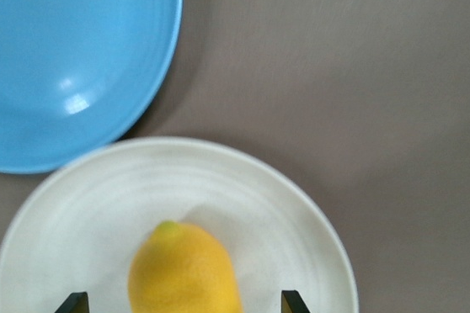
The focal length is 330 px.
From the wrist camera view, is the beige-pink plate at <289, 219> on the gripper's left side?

nope

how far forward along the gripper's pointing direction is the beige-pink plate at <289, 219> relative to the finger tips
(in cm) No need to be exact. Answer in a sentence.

Moving straight along its axis, the tool tip reaches the level of the beige-pink plate at <289, 219> after 3 cm.

